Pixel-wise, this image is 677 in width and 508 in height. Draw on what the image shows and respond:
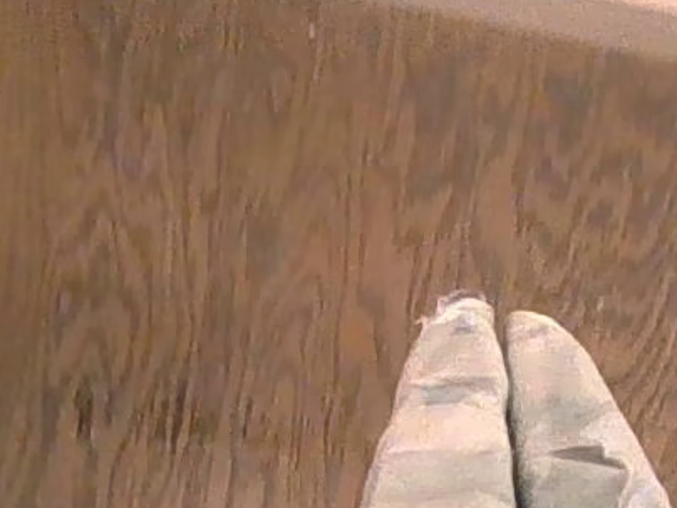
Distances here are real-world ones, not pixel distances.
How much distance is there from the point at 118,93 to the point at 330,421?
0.234 m

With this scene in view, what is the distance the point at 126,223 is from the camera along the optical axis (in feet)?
2.133

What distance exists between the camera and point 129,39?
67.6 cm

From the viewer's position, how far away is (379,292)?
2.097 feet

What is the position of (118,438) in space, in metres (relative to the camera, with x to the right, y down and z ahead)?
(-0.126, 0.107, 0.621)

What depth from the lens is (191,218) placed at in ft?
2.134

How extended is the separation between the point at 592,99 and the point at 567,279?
0.112m

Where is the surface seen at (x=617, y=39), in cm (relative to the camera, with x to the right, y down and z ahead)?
(17.0, -12.8, 66.5)

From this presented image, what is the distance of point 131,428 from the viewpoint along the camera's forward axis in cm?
62.3

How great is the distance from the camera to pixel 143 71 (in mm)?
671

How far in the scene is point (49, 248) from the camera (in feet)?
2.123

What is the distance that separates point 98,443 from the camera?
0.621 meters

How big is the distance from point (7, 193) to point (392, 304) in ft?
0.773

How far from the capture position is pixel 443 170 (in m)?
0.656

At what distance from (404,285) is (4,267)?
0.768 ft

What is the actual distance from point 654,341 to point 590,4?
0.199m

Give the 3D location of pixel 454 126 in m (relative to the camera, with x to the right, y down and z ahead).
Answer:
(0.072, -0.075, 0.661)

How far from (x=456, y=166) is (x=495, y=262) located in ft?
0.204
